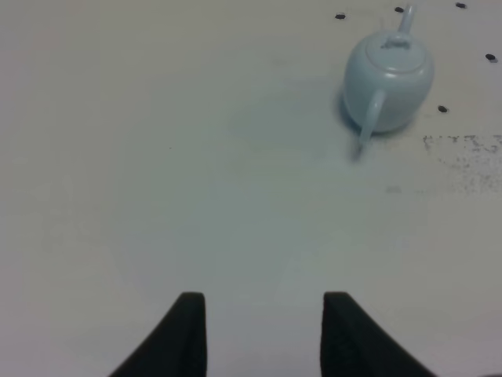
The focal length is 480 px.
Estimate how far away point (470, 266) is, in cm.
36.5
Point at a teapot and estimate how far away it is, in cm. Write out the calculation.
Position in the image: (389, 71)
Endpoints: (371, 34), (406, 124)
Apparent size = sqrt((406 - 371)^2 + (124 - 34)^2) = 97 px
Physical size ≈ 7.9 cm
Depth = focal length * physical size / apparent size = 480 * 7.9 / 97 = 39.1 cm
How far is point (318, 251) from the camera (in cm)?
36.5
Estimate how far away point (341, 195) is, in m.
0.392
